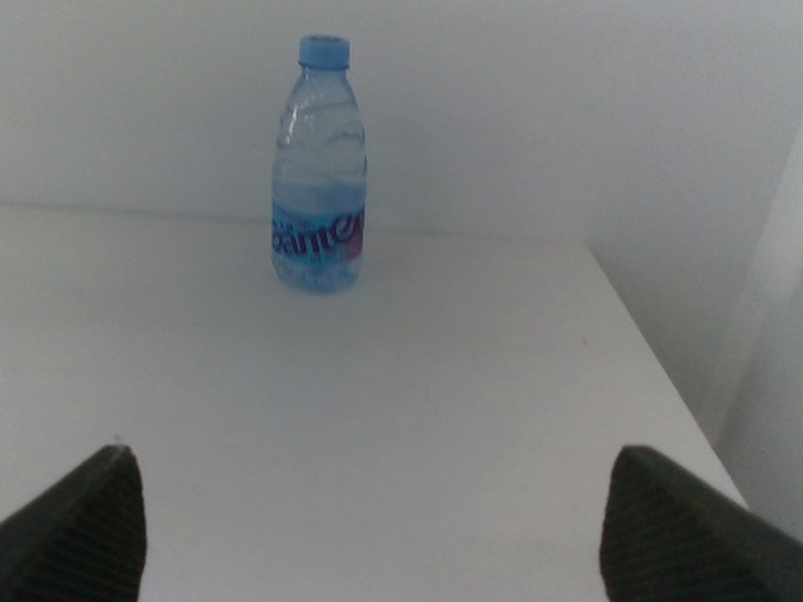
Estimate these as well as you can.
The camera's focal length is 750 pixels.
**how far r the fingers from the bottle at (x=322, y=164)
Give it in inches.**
Approximately 15.7 in.

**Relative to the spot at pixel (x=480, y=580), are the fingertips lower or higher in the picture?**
Higher.

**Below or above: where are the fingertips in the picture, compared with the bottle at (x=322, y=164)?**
Below.

